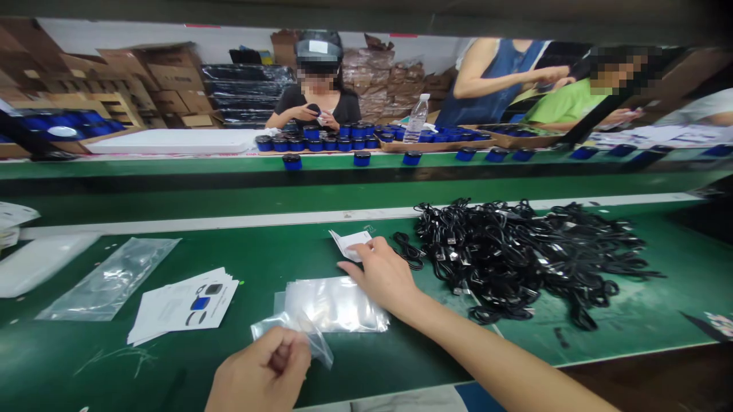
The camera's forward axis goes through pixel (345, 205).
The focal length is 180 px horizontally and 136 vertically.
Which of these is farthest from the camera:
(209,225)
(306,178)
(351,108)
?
(351,108)

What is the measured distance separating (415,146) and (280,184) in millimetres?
601

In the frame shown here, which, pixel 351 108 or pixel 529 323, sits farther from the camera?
pixel 351 108

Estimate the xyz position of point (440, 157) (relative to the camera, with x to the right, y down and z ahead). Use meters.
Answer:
(0.392, -0.263, 0.740)

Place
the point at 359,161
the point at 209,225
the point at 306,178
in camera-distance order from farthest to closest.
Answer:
the point at 306,178 > the point at 359,161 > the point at 209,225

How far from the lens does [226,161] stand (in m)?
0.678

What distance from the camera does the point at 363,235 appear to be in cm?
35.7

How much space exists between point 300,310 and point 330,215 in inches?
9.20

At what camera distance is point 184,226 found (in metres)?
0.374

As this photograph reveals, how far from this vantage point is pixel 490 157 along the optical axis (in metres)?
0.707

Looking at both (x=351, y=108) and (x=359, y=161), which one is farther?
(x=351, y=108)

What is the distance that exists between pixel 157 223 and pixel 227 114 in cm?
271.3

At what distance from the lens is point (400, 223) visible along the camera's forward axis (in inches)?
15.65

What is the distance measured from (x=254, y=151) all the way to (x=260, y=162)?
0.128 metres

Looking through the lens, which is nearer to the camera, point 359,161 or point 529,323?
point 529,323

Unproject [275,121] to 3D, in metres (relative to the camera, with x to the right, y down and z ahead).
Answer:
(-0.350, -0.552, 0.882)

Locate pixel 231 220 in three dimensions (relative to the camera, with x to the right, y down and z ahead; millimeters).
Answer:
(-251, 43, 393)

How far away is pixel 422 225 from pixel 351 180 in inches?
22.79

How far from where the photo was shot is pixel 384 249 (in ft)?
0.842

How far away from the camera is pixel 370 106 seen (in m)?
2.768

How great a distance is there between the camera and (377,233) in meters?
0.367

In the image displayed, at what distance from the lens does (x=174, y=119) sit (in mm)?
2786

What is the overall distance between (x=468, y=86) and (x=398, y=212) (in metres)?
0.900
